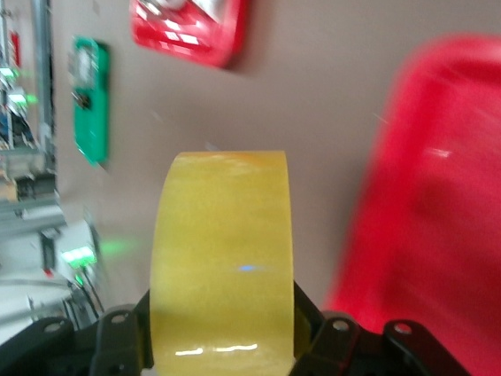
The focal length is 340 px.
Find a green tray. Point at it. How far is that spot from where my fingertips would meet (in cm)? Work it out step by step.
Where the fingertips would meet: at (231, 289), depth ≈ 16.4 cm
Green tray: at (89, 69), depth ≈ 88.0 cm
Forward = object depth − fingertip depth = 88.0 − 16.4 = 71.6 cm
Right of the fingertips ≈ -41.5 cm
Down from the fingertips ≈ -30.5 cm
Straight-line distance = √(forward² + right² + down²) = √(71.6² + (-41.5)² + (-30.5)²) = 88.2 cm
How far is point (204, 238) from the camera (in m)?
0.12
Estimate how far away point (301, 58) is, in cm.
33.6
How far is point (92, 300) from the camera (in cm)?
110.3
